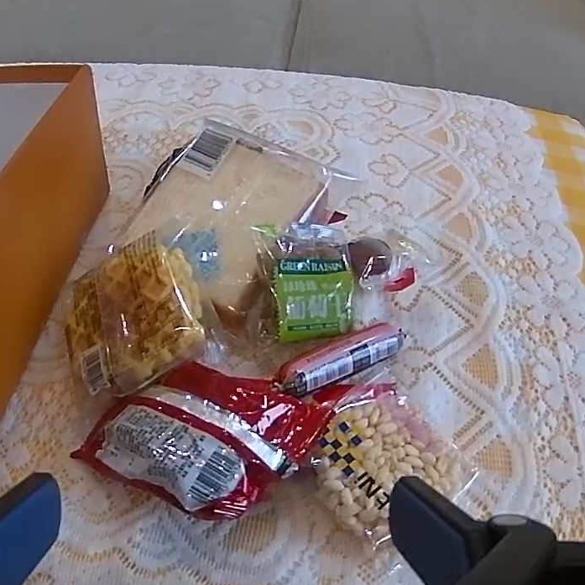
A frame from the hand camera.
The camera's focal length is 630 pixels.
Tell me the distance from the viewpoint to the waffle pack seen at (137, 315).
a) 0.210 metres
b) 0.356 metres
b)
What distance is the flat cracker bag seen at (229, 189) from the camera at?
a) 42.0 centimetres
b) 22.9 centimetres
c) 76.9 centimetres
a)
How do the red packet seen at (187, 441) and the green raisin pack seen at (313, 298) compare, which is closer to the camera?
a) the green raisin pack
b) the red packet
b)
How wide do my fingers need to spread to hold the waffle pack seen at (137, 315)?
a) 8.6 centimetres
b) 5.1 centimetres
a)
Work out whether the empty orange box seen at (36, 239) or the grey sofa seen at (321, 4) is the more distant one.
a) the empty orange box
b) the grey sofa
b)
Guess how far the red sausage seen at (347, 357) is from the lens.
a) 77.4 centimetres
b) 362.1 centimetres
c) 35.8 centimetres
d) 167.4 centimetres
c)
